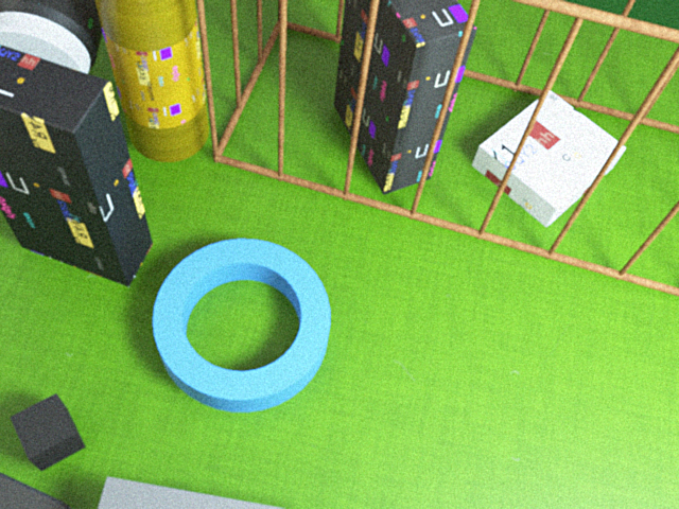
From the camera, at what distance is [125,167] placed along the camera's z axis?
0.448 m

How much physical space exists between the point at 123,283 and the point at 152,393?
8.0 centimetres

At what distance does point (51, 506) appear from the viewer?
0.440 meters

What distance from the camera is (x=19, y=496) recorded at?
1.448ft

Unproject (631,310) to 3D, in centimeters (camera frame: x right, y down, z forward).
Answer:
(20.1, 3.8, 54.2)

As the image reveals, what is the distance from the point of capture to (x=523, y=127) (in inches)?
22.85

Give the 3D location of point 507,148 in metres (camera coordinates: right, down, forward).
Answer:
(0.122, -0.077, 0.570)

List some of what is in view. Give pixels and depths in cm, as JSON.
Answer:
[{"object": "cube", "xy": [47, 432], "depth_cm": 44.1}, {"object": "box", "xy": [546, 158], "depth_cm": 56.8}]

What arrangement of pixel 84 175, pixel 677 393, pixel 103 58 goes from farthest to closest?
pixel 103 58
pixel 677 393
pixel 84 175

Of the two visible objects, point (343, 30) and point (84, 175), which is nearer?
point (84, 175)

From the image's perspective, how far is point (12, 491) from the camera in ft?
1.452

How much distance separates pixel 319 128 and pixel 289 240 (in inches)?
4.04

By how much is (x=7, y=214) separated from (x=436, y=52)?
0.286m

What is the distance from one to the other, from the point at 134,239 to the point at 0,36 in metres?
0.147

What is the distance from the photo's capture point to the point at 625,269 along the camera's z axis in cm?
54.0

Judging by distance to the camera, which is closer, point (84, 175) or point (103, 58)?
point (84, 175)

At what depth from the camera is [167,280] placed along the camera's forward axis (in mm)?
499

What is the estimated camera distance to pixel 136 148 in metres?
0.575
